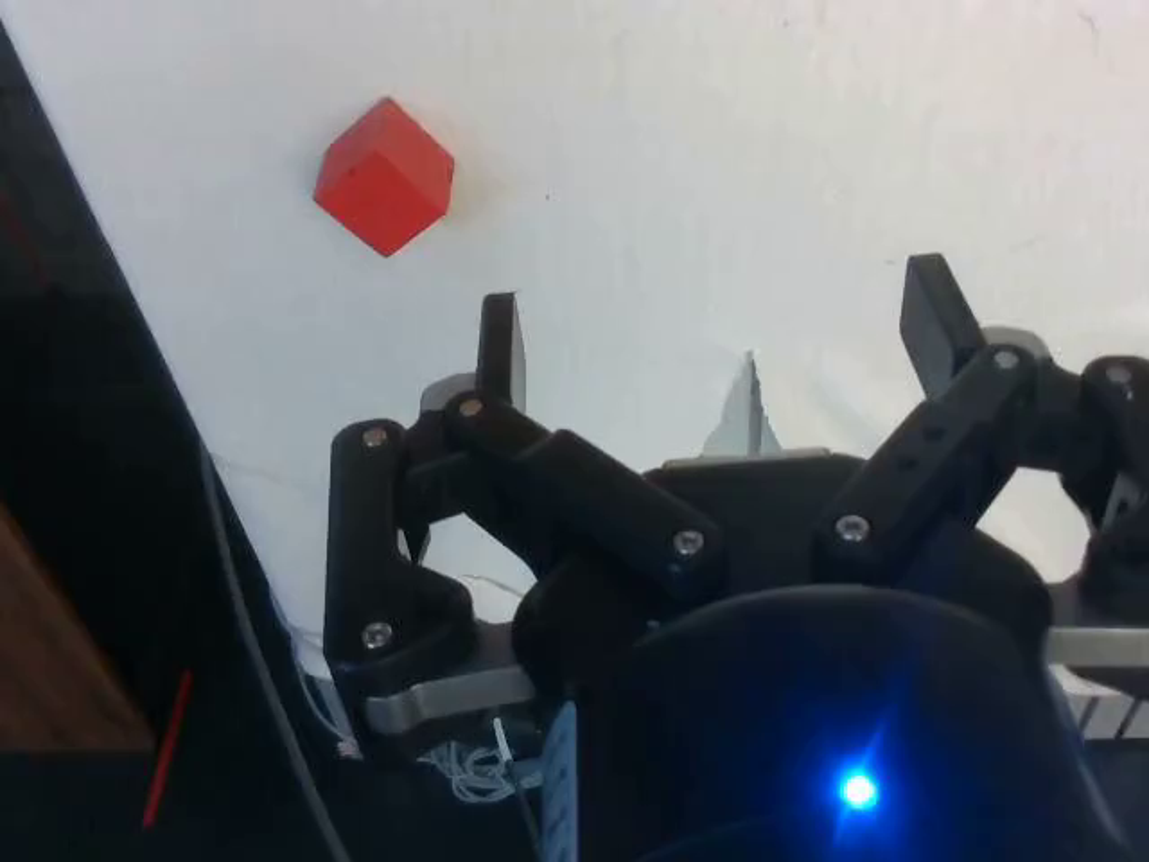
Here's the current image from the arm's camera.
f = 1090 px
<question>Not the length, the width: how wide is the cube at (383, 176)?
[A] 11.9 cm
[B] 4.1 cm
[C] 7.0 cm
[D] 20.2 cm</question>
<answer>C</answer>
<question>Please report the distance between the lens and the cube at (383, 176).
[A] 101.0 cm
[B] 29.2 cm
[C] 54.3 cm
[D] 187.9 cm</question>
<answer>C</answer>
